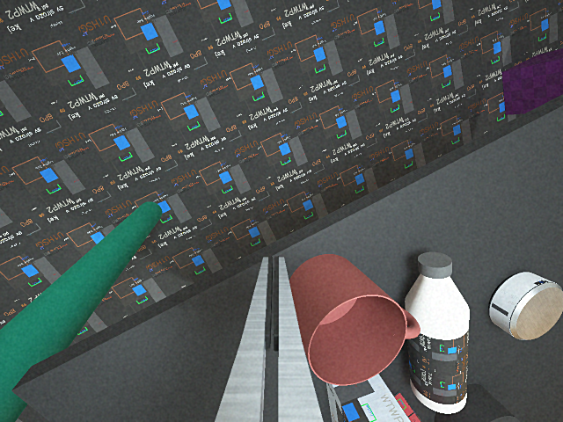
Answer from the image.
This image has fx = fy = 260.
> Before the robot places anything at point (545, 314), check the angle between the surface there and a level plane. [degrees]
0
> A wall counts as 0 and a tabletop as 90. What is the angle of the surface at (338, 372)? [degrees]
1
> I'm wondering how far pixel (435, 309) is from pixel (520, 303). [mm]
147
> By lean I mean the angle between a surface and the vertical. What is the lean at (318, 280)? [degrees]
2
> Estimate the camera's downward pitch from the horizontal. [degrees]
69
